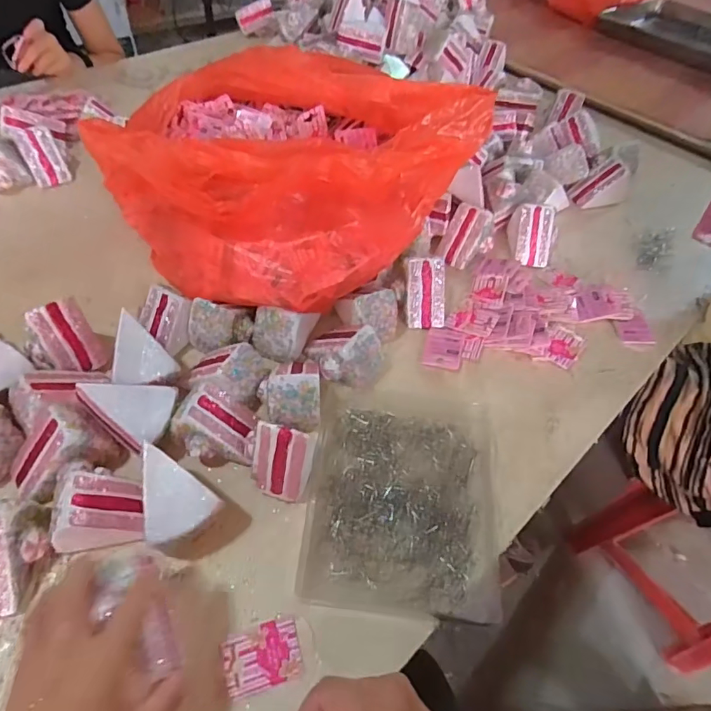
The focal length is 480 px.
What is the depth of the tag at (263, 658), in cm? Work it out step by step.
Edge pixels: (224, 669), (300, 644)
Real size ≈ 6.5 cm
Size in pixels = √((300 - 224)² + (669 - 644)²) = 80 px
Distance = focal length · real size / size in pixels = 480 · 6.5 / 80 = 39.0 cm
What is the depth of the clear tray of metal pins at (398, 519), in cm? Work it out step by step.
Edge pixels: (394, 392), (394, 611)
Real size ≈ 22.1 cm
Size in pixels = 611 - 392 = 219 px
Distance = focal length · real size / size in pixels = 480 · 22.1 / 219 = 48.4 cm
